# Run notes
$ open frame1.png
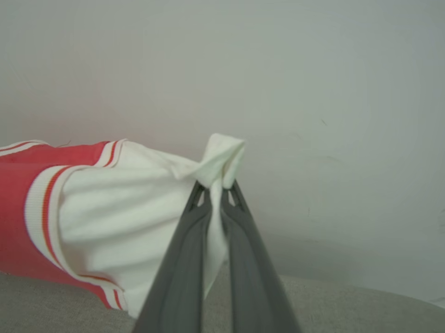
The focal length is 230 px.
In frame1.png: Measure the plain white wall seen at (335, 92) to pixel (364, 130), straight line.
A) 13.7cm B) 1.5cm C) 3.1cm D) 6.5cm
D

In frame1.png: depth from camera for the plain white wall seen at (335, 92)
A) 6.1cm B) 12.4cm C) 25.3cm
C

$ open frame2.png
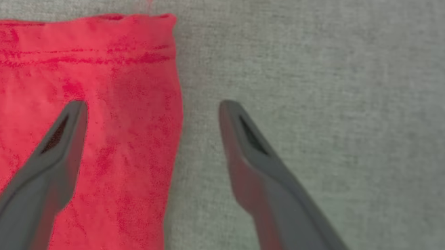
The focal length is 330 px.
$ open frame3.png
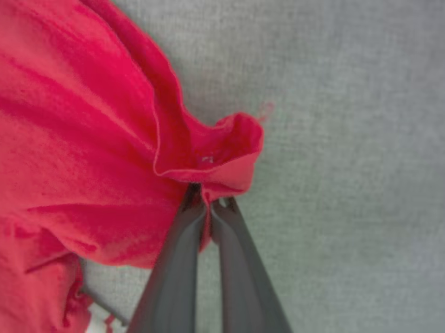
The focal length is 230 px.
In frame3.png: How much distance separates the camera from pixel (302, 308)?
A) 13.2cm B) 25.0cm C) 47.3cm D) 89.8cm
A

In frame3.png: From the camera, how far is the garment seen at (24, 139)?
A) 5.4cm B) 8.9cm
B

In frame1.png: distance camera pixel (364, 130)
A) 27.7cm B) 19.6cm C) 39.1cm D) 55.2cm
A

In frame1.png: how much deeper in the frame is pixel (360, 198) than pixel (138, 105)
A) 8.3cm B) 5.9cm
B

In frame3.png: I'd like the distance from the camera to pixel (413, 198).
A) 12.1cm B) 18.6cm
A

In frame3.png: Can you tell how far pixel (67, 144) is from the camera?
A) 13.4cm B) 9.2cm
B

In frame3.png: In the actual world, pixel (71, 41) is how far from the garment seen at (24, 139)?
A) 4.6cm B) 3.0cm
A

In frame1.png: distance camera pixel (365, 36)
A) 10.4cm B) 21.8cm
B

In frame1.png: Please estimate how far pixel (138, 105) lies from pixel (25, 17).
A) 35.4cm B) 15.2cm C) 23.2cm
B

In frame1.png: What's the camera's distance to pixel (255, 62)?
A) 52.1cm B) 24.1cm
B

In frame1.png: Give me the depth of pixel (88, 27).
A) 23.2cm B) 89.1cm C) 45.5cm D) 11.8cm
A

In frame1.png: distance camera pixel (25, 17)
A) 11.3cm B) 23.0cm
B

